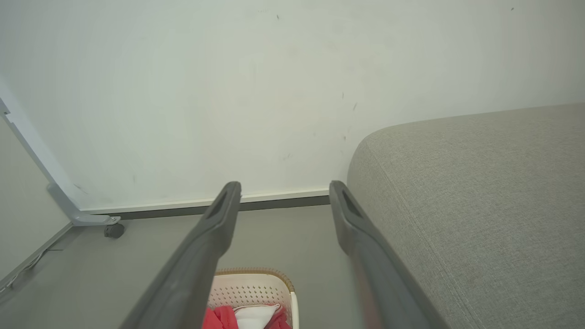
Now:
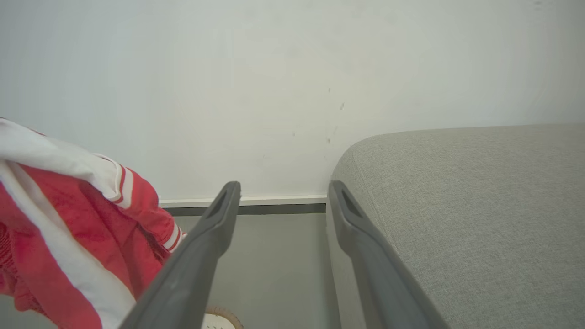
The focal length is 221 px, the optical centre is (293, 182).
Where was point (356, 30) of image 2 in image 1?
[360, 46]
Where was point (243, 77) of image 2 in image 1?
[271, 91]
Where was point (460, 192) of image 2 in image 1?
[446, 158]
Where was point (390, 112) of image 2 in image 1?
[395, 109]
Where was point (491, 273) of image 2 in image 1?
[464, 202]
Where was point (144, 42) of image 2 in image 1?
[193, 70]
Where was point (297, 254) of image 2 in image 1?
[324, 236]
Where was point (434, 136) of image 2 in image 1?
[429, 123]
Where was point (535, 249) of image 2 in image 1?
[497, 186]
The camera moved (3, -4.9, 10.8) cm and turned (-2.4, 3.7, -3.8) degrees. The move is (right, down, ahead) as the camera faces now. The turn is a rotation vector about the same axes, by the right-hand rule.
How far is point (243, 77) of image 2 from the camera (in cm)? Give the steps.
Same point in image 1: (271, 91)
Lens distortion: small
Without the rotation = (271, 91) rotated by (2.4, -3.7, 3.8) degrees = (263, 77)
Disparity in x = 263 − 243 = 20 px
Pixels from centre = 263 − 293 = -30 px
Depth = (focal length × move right − pixels from centre × move ahead) ÷ disparity = (221 × 3 − (-30) × 10.8) ÷ 20 = (663 − (-324)) ÷ 20 = 987 ÷ 20 = 49.4 cm
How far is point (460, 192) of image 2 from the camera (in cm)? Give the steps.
Same point in image 1: (446, 158)
Lens distortion: small
Without the rotation = (446, 158) rotated by (2.4, -3.7, 3.8) degrees = (428, 159)
Disparity in y = 159 − 192 = -33 px
Pixels from centre = 159 − 182 = -23 px
Depth = (focal length × move down − pixels from centre × move ahead) ÷ disparity = (221 × (-4.9) − (-23) × 10.8) ÷ (-33) = (-1082.9 − (-248.4)) ÷ (-33) = -834.5 ÷ (-33) = 25.3 cm
